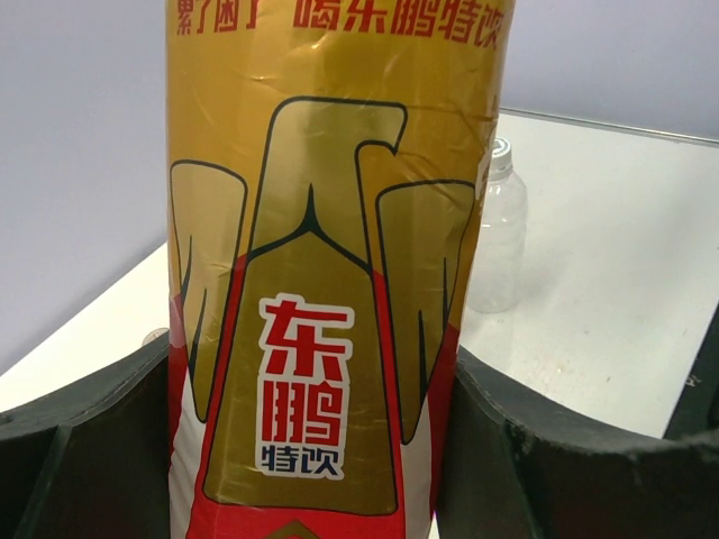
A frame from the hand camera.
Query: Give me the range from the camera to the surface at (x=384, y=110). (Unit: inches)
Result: Somewhere near 3.0 in.
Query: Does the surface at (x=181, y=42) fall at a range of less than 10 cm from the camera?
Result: Yes.
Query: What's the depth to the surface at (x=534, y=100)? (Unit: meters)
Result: 0.878 m from the camera.
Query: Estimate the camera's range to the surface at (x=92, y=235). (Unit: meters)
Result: Approximately 0.681 m.
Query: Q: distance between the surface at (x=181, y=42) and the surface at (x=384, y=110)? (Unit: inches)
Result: Close to 1.5 in.
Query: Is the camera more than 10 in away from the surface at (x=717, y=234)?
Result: Yes.
